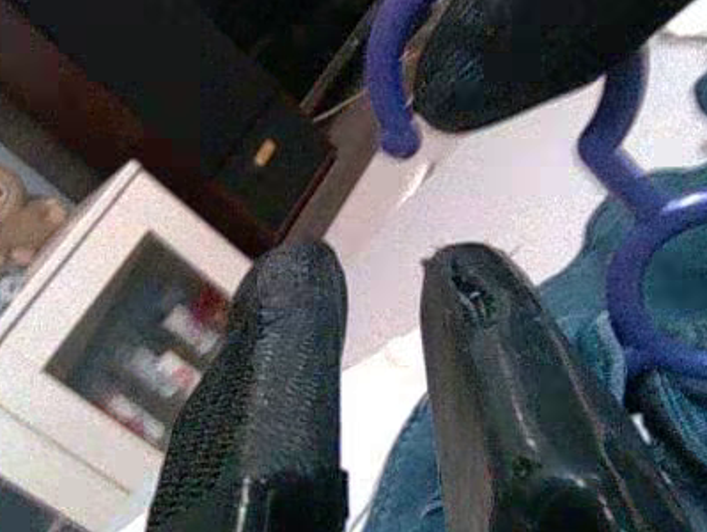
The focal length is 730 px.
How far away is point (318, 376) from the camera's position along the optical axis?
69mm

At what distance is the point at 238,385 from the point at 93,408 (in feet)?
3.082

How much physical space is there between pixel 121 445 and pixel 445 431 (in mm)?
945

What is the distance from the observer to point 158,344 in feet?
3.498

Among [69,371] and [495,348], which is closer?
[495,348]

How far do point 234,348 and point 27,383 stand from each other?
91.9 centimetres

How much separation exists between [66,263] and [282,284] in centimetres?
92.9

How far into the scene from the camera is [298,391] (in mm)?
66

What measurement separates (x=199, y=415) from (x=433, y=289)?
33 mm

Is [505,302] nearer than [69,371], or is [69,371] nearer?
[505,302]

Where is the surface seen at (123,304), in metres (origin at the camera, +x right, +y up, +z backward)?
(-0.325, -0.054, -1.015)

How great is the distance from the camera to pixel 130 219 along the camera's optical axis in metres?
0.984

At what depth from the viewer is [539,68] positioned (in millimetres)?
118

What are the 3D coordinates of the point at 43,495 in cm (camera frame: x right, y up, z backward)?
(-38.1, -28.3, -89.0)

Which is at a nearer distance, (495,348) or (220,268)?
(495,348)

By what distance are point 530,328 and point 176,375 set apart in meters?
1.042

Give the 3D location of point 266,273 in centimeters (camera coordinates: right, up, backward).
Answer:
(-1.0, -0.1, -8.5)

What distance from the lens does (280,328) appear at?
7.4 centimetres

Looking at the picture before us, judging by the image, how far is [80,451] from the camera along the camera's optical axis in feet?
3.005

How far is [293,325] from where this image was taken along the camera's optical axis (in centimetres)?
7.4

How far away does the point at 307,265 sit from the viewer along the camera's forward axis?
0.087 m
